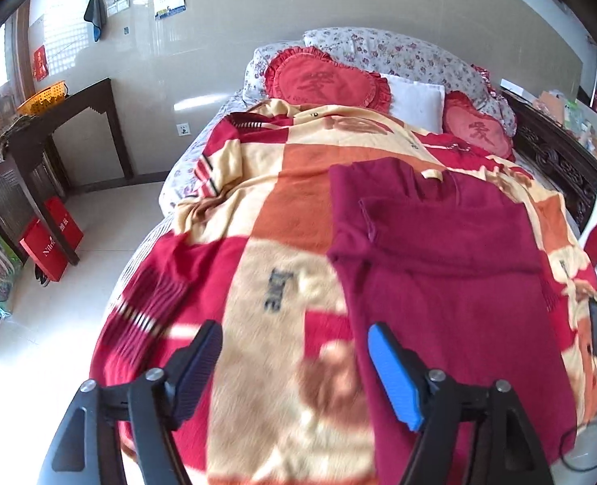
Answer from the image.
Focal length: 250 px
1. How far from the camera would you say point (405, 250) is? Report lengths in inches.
11.1 in.
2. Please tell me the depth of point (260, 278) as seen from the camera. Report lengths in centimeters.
26.3 cm.
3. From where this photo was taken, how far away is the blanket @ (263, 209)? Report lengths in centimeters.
The depth is 32.9 cm.
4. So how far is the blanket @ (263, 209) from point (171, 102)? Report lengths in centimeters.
131.5 cm or so.
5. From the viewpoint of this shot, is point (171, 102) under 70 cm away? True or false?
false
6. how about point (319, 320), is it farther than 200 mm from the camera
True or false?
true
